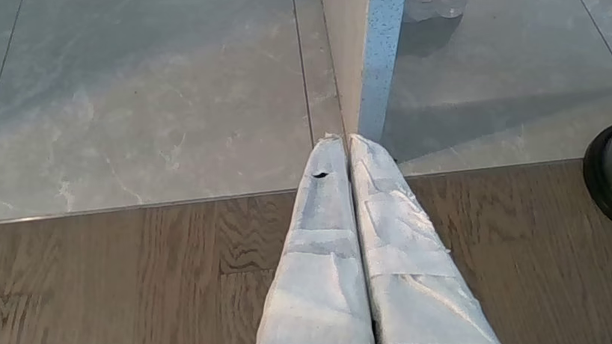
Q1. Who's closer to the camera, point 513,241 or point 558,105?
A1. point 513,241

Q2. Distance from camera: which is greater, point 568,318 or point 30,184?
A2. point 30,184

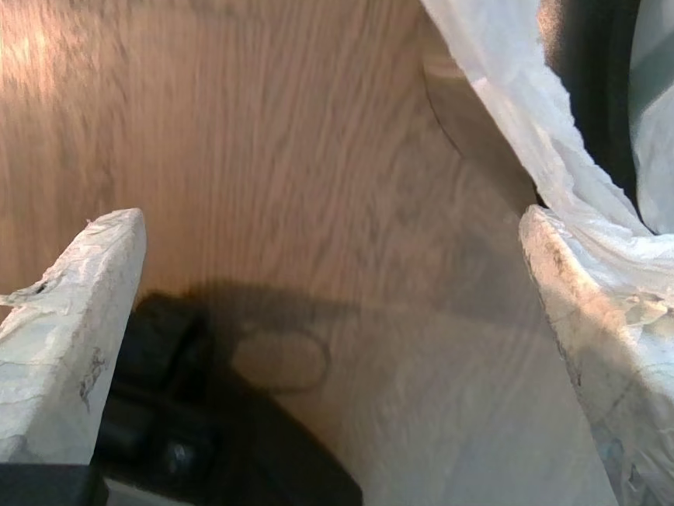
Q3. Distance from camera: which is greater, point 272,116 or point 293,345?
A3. point 293,345

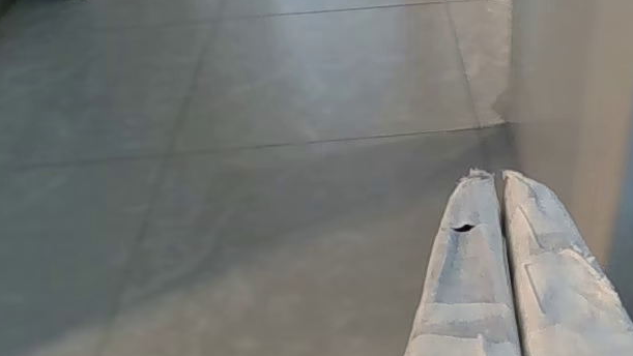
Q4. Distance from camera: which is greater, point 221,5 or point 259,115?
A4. point 221,5

